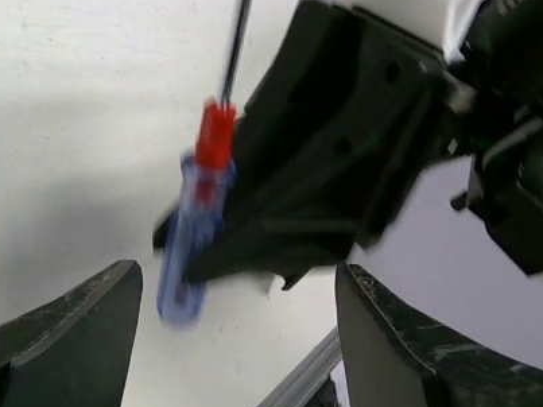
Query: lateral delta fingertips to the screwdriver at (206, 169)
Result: left: 1.2 cm
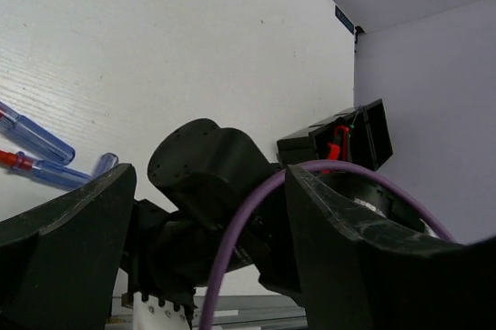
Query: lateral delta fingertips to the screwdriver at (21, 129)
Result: left: 18.8 cm
